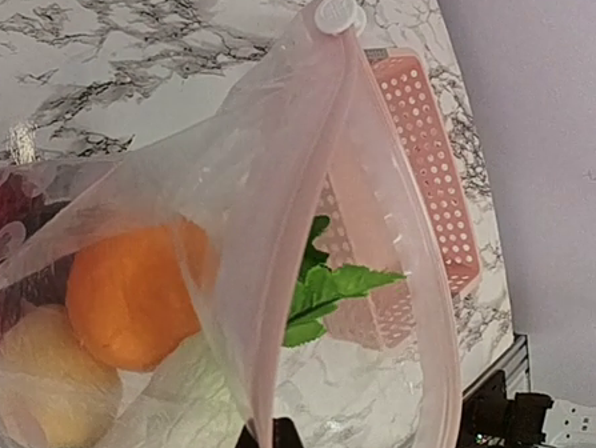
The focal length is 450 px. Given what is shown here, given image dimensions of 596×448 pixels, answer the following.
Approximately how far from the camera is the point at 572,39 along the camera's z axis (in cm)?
59.5

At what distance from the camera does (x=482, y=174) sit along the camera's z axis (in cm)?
72.7

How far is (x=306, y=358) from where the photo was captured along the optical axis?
0.454 meters

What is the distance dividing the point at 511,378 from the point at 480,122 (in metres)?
0.468

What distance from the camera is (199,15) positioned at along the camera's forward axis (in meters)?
0.419

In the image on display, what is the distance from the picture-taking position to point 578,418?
473 mm

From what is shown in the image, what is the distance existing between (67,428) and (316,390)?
317 millimetres

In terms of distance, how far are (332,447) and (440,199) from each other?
32.2 cm

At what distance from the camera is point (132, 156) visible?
337 millimetres

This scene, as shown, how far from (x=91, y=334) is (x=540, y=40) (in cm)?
76.1

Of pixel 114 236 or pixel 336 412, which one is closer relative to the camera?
pixel 114 236

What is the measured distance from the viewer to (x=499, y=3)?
26.40 inches

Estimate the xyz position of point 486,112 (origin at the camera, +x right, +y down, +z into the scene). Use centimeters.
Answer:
(34.0, -19.5, 74.7)

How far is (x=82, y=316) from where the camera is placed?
0.182 metres

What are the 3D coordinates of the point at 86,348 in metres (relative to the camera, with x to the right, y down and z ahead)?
(-0.095, 0.058, 0.184)

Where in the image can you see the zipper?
[300, 200]

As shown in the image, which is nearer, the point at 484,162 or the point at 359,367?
the point at 359,367

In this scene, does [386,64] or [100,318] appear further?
[386,64]

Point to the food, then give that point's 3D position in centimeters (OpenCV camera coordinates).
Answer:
[131,294], at (-7.3, 3.1, 18.7)
